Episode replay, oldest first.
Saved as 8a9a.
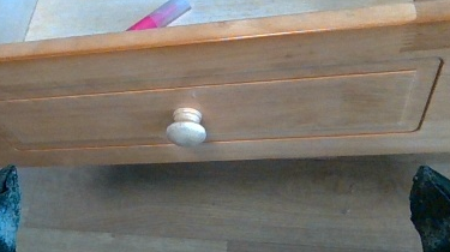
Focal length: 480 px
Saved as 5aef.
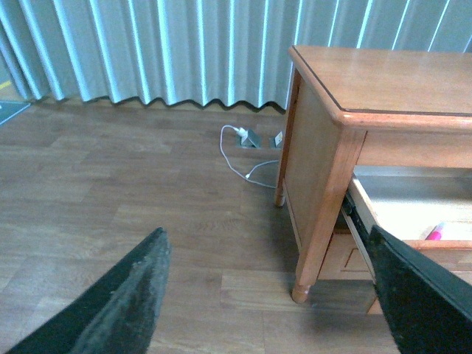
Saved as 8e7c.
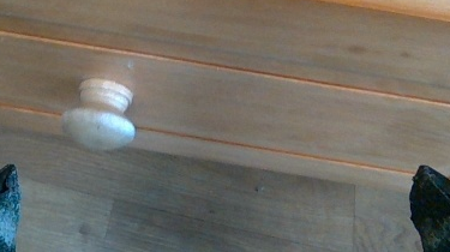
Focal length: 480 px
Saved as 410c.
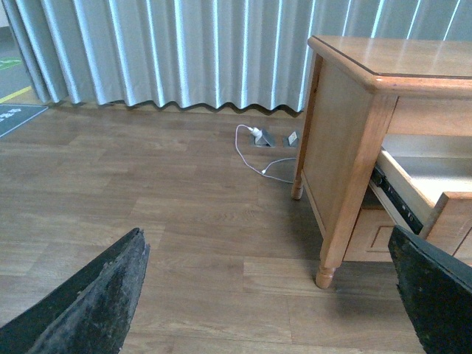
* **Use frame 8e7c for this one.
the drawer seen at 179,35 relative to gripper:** Left 0.5 centimetres, up 1.5 centimetres, forward 3.7 centimetres.
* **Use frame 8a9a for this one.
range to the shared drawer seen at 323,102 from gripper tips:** 20.3 centimetres.
